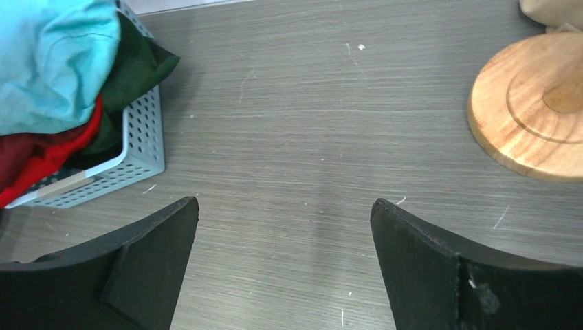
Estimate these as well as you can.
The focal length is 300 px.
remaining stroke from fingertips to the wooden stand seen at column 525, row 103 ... 14.9 centimetres
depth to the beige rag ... 31.1 centimetres
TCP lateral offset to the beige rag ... 27.7 centimetres to the right
